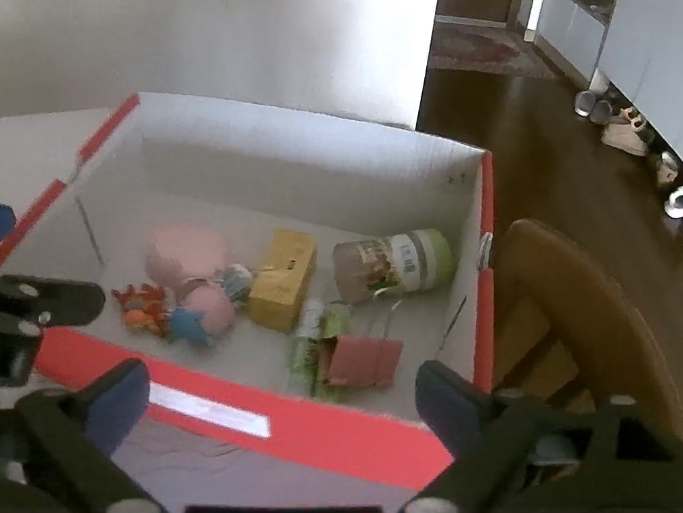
Suppose a coordinate system puts the red binder clip near <360, 359> at a lower x than the wooden chair near <586, 315>. Toward which image side, left or right, does x increase?
right
Suppose the wooden chair near <586, 315> is moved to where the pink pig toy near <186, 262> now sits. Which way does it go in the image, right or left?
left
One person says the green lid near <440, 256> is left of the pink pig toy near <186, 262> in the camera view; another says right. Which word did the mistaken person use: left or right?
left
